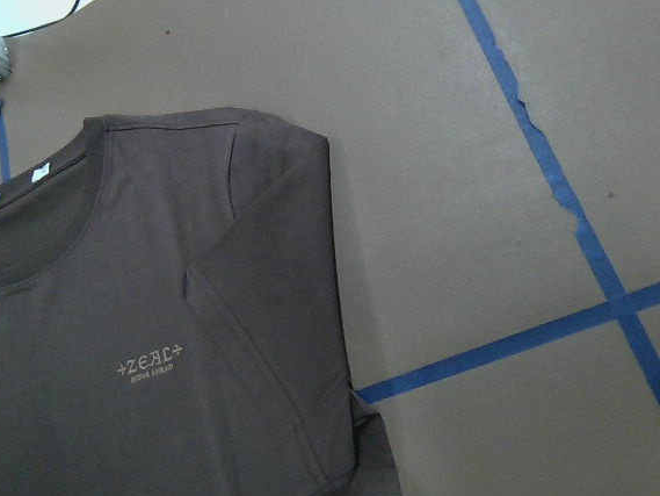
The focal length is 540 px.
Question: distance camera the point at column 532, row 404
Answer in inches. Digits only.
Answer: 11.2

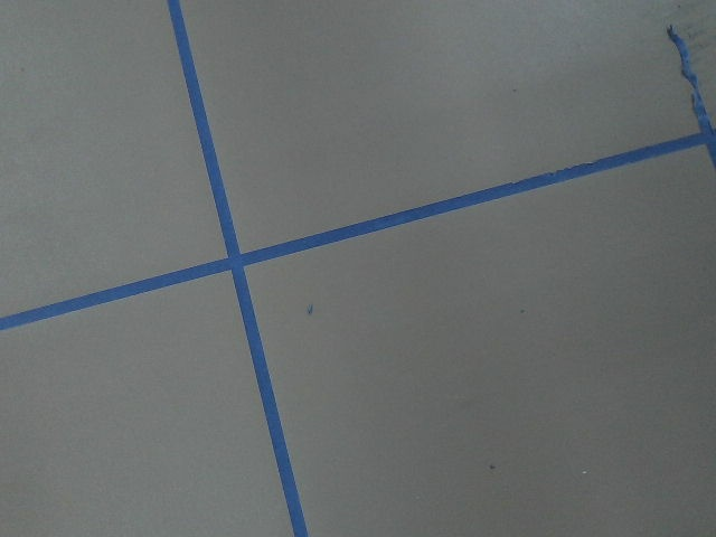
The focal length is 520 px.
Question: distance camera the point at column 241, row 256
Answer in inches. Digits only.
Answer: 16.6

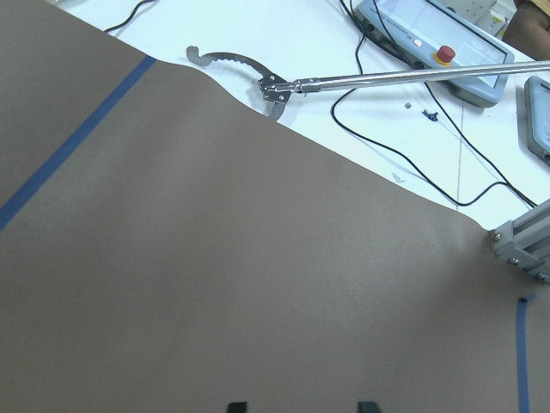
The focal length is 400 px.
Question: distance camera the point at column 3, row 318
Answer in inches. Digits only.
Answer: 8.9

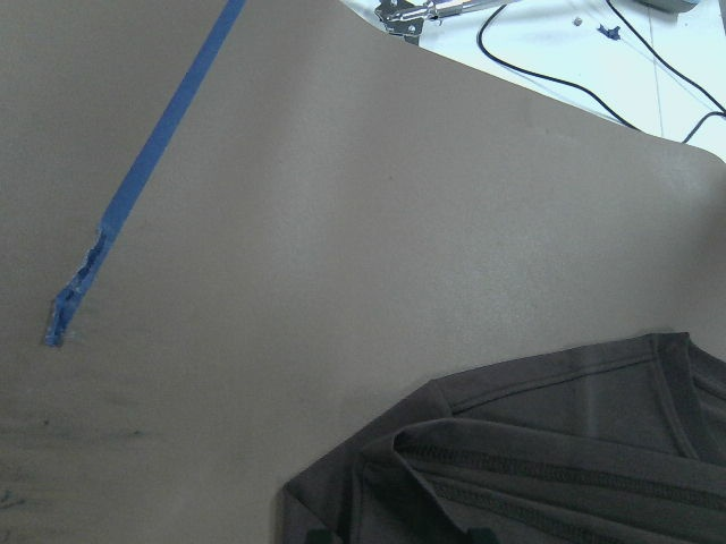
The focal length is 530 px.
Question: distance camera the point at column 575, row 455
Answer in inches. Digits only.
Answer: 9.7

